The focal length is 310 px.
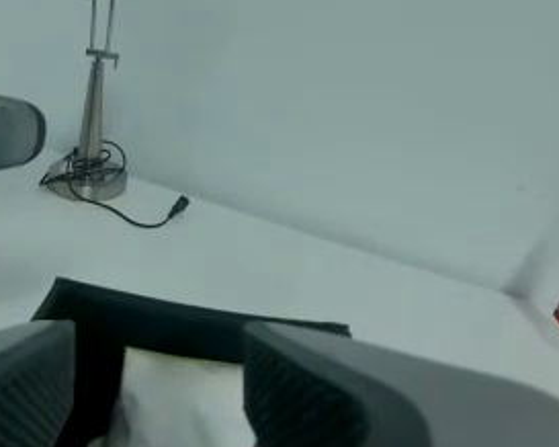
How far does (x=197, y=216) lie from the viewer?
51.5cm

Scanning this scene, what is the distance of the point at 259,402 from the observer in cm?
11.3

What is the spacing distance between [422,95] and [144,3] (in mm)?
535

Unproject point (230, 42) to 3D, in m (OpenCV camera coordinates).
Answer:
(-0.067, -0.319, 0.496)

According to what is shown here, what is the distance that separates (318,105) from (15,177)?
1.858 feet

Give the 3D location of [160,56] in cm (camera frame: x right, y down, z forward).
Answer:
(-21.1, -32.7, 51.8)

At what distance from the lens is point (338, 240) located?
594 mm

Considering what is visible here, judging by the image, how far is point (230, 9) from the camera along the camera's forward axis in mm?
474

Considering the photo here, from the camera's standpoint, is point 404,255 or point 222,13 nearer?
point 222,13

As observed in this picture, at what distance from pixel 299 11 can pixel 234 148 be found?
10.43 inches

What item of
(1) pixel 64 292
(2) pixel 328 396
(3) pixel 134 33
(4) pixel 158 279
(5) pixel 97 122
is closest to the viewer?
(2) pixel 328 396

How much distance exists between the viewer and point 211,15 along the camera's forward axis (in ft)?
1.58

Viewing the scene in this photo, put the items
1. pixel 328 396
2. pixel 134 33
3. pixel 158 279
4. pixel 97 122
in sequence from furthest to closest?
pixel 134 33 → pixel 97 122 → pixel 158 279 → pixel 328 396

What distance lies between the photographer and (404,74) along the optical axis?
481 mm

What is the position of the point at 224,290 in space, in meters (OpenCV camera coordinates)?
(-0.063, 0.081, 0.375)

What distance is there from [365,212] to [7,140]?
21.64 inches

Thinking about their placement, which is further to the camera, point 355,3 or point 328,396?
point 355,3

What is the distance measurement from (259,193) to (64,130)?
1.643 ft

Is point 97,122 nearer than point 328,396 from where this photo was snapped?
No

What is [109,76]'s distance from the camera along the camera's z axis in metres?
0.55

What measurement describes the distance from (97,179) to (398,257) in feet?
1.78

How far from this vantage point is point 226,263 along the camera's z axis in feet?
1.40

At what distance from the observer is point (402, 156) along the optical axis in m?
0.53
